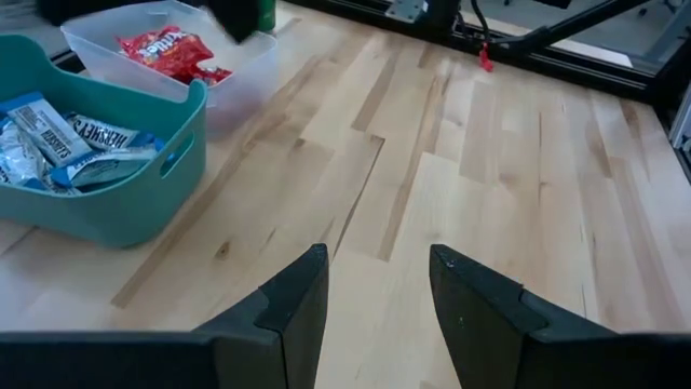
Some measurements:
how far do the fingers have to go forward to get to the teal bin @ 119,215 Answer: 11.4 centimetres ahead.
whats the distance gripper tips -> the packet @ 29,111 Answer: The packet @ 29,111 is 36.5 centimetres away.
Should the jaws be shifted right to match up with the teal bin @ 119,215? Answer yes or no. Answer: No.
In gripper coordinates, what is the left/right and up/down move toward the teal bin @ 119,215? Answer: Shift 16.2 centimetres to the left and 3.4 centimetres down.
